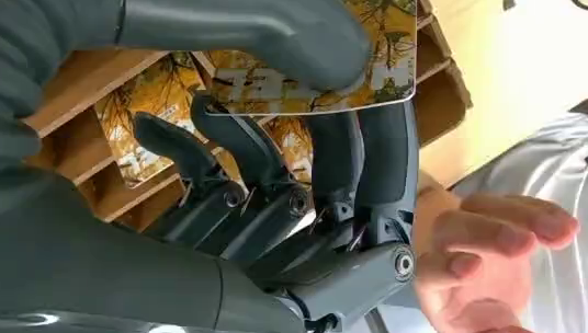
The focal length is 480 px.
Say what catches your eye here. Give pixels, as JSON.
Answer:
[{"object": "card", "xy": [379, 14]}]

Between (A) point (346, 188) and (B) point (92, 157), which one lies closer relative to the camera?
(A) point (346, 188)

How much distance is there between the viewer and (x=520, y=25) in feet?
1.300

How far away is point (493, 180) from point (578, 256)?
0.186m

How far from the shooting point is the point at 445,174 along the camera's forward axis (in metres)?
0.570

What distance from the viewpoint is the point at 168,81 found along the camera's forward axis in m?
0.242

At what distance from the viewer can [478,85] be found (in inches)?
17.69

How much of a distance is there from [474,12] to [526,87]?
5.89 inches

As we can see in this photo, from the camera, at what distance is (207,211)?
6.42 inches

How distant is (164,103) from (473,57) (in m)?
0.289

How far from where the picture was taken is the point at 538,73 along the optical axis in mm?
461

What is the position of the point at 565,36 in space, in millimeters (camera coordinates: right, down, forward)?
(261, -126, 427)

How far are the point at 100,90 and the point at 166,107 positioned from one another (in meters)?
0.030

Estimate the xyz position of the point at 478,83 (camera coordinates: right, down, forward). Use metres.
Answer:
(0.180, -0.081, 0.445)

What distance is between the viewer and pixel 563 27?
1.361 ft

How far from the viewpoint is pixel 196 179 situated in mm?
171
